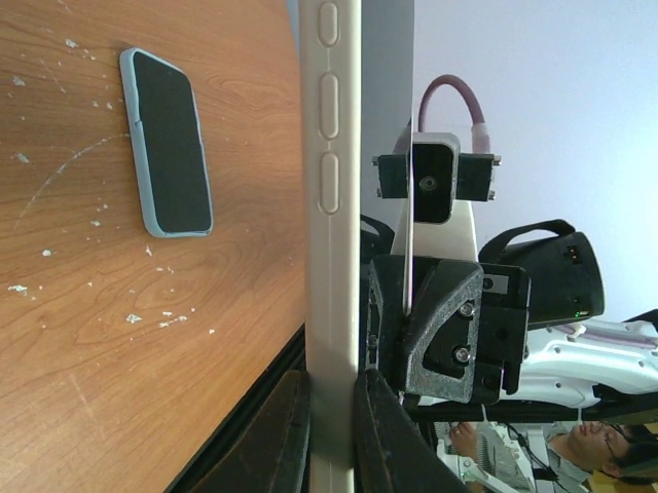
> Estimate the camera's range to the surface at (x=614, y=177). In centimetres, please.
65.2
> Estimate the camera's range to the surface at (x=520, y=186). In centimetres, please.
69.4
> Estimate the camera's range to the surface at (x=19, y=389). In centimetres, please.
20.9
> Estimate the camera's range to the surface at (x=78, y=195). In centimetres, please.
25.9
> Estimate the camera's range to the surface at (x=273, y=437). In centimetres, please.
6.2
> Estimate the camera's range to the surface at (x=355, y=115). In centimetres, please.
7.3
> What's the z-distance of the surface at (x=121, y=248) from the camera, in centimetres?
28.6
